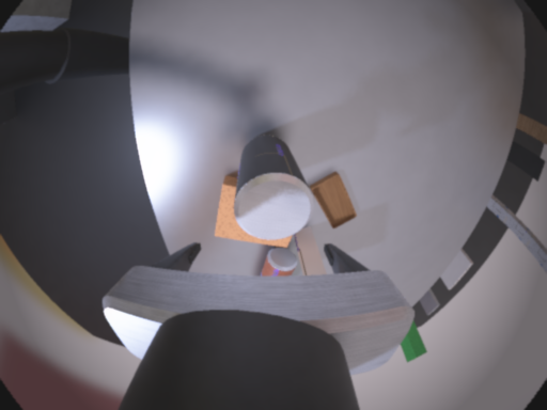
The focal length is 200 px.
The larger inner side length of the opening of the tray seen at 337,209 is 90 mm.
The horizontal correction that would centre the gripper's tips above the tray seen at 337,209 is 131 mm.
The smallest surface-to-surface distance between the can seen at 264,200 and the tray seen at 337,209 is 44 mm.
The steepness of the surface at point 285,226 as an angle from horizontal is 0°.
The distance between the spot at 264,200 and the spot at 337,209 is 199 mm.
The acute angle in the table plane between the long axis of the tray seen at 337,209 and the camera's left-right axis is 58°.
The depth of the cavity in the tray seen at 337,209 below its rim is 8 mm.
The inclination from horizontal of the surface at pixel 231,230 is 0°.
